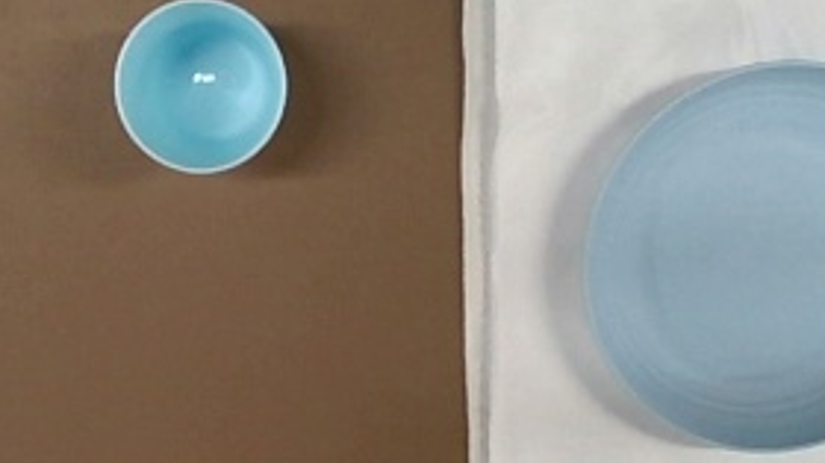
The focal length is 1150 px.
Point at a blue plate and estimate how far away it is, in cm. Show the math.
Position in the image: (782, 252)
Endpoints: (763, 63), (763, 449)
Apparent size = 449 - 63 = 386 px
Physical size ~ 19.9 cm
Distance = focal length * physical size / apparent size = 1150 * 19.9 / 386 = 59.3 cm
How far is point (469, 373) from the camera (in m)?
0.614
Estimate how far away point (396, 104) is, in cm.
59.0
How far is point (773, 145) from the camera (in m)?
0.581
